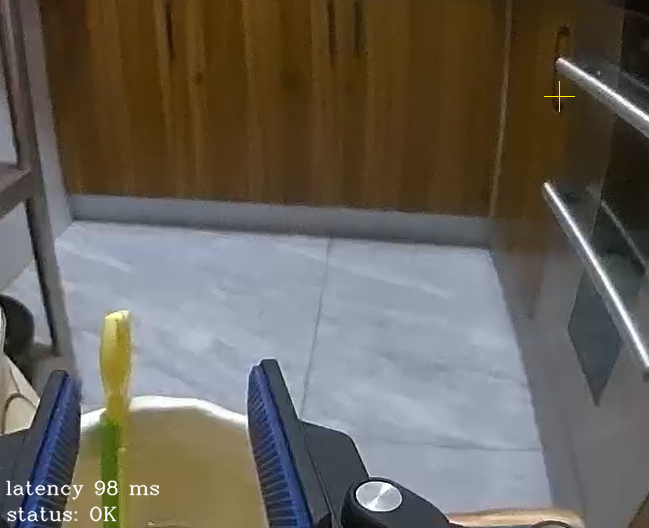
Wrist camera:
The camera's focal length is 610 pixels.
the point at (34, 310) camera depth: 127 centimetres
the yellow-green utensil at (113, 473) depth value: 16 centimetres
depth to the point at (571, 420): 88 centimetres
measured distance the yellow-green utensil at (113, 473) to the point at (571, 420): 87 centimetres
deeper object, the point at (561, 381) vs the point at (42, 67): The point at (42, 67)
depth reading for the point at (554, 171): 106 centimetres
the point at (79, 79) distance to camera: 148 centimetres
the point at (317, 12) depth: 137 centimetres
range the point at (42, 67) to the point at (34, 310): 68 centimetres
